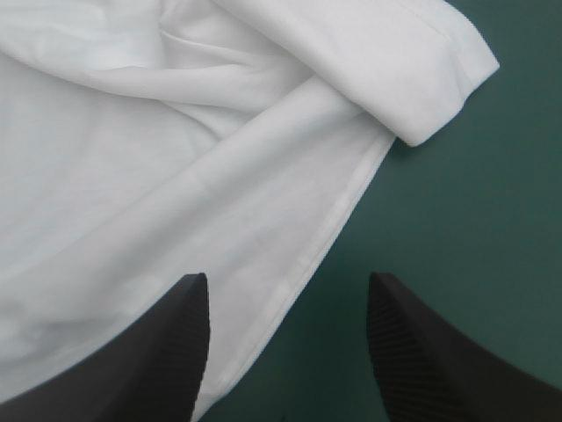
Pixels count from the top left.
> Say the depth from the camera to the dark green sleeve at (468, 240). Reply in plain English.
I don't see any dark green sleeve in this image.
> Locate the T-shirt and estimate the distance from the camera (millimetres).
(176, 176), 239 mm
